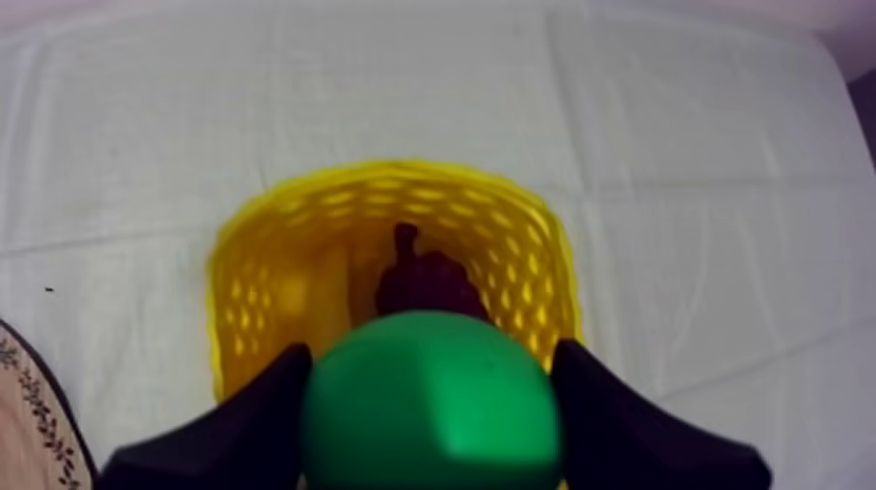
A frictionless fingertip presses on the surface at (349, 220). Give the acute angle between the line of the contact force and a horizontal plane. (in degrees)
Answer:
approx. 12 deg
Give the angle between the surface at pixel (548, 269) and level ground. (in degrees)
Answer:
approx. 86 deg
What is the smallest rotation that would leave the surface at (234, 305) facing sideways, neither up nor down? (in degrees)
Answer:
approx. 13 deg
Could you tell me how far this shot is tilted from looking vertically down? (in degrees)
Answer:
approx. 16 deg
